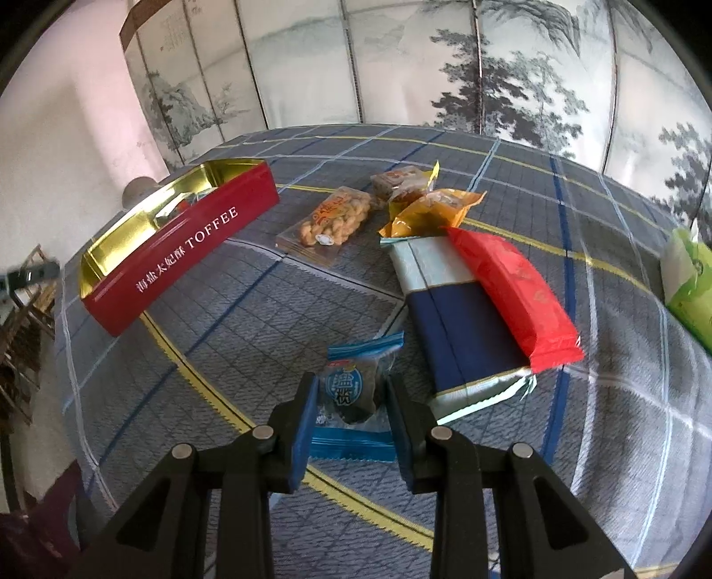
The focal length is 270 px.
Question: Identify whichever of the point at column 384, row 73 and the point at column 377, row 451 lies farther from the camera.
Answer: The point at column 384, row 73.

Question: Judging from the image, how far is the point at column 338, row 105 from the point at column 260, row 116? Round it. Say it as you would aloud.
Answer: Seventeen inches.

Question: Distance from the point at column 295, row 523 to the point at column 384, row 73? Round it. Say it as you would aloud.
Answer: Forty-six inches.

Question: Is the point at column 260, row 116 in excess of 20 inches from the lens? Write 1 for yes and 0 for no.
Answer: 1

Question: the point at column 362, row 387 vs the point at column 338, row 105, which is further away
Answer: The point at column 338, row 105.

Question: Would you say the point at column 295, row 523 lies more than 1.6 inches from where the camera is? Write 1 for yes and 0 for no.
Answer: 1

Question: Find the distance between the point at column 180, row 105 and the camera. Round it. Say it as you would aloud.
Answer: Forty-six inches.

